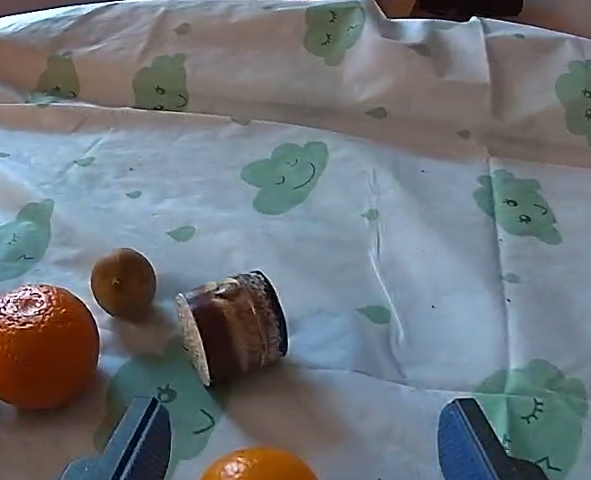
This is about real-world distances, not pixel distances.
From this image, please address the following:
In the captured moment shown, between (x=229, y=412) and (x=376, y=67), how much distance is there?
245 mm

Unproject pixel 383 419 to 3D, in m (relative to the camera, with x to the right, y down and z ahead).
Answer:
(0.029, 0.059, 0.174)

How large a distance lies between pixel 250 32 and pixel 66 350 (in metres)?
0.273

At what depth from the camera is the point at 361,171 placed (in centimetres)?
29.9

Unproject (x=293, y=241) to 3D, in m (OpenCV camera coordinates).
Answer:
(-0.001, 0.001, 0.253)

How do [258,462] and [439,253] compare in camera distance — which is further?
[439,253]

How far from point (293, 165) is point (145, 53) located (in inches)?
6.18

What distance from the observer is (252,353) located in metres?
0.178

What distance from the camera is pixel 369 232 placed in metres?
0.256

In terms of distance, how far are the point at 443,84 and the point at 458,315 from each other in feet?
0.575

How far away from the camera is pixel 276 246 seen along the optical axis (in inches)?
9.90

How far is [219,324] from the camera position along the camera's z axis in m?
0.174

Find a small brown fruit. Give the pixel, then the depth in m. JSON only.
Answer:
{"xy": [124, 279], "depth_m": 0.205}

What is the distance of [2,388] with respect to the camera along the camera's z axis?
16.1cm

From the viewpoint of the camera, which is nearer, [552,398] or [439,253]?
[552,398]

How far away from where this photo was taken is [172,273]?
23.7 centimetres

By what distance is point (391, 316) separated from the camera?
21.3 centimetres

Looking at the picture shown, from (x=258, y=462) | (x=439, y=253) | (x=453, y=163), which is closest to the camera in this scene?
(x=258, y=462)
